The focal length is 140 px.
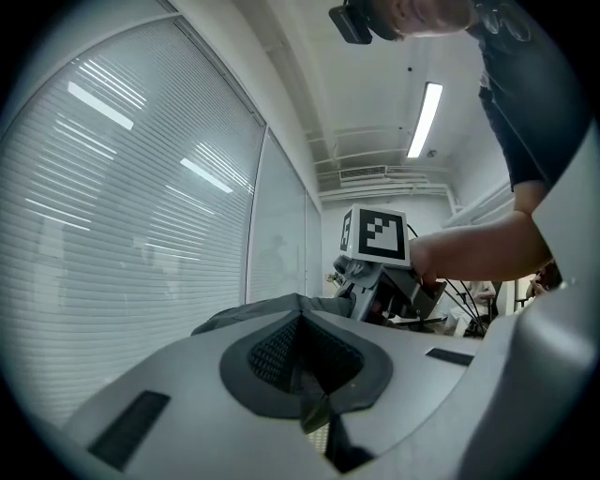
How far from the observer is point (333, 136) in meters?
1.974

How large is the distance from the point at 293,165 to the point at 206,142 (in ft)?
3.695

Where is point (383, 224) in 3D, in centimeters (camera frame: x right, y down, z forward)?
(8.9, -1.8, 14.0)

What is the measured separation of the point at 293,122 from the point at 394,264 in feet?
7.201

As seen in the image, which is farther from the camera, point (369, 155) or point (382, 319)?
point (369, 155)

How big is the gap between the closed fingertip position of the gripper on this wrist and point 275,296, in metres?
0.965

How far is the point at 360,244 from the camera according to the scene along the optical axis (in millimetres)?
137

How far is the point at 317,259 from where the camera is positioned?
2.330 m

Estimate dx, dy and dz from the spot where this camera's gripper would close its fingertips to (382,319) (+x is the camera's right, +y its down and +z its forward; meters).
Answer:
(0.084, 0.034, 0.024)

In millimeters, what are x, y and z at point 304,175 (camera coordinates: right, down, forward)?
(44, -901, 1839)

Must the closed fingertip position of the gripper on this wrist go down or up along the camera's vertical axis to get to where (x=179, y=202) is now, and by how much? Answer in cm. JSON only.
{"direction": "up", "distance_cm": 19.4}

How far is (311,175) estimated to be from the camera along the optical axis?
2249 mm

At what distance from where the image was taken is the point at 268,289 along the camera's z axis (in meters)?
0.918

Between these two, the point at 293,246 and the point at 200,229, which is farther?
the point at 293,246

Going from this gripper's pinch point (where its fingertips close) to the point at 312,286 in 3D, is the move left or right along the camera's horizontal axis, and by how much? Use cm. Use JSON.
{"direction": "right", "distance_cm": 15.6}

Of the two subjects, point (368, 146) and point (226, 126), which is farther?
point (368, 146)

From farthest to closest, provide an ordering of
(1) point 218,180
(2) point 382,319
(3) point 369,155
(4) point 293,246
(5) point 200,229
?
(3) point 369,155 > (4) point 293,246 > (1) point 218,180 > (5) point 200,229 > (2) point 382,319

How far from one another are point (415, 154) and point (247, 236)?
7.869 feet

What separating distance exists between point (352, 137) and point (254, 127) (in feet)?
6.450

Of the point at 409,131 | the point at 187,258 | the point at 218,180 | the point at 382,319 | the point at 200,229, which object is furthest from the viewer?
the point at 409,131

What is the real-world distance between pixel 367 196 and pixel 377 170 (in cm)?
59.8

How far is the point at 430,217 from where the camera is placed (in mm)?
2470

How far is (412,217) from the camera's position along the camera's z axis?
2578 mm

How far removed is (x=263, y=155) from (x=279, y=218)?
0.517 meters

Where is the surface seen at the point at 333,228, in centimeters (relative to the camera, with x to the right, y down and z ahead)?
(67.0, -26.8, 288.0)

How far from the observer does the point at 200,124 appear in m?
0.450

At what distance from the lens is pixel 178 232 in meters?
0.417
